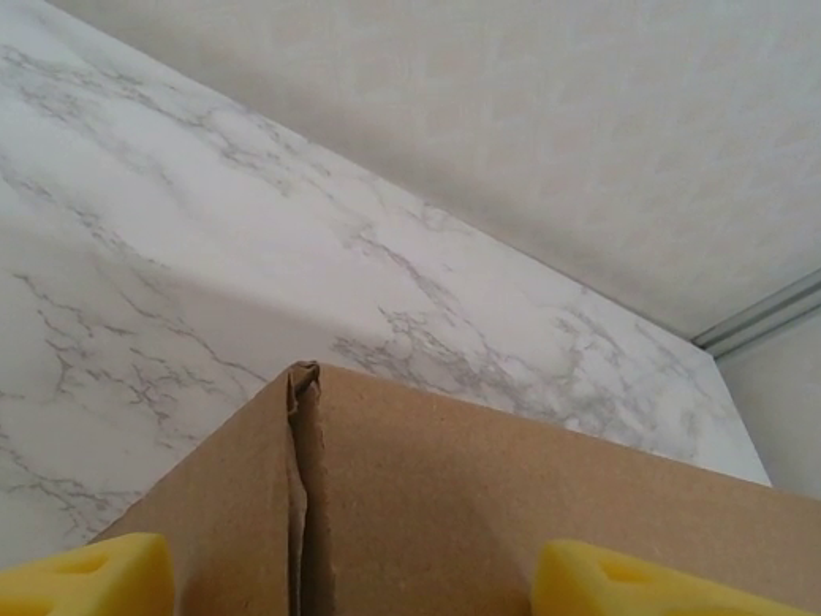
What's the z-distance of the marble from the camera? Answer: About 272 millimeters.
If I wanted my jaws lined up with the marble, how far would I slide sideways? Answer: 116 millimeters left.
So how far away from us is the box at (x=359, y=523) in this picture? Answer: About 87 millimeters.
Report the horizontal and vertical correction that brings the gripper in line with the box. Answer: 1 millimeter right; 12 millimeters up.
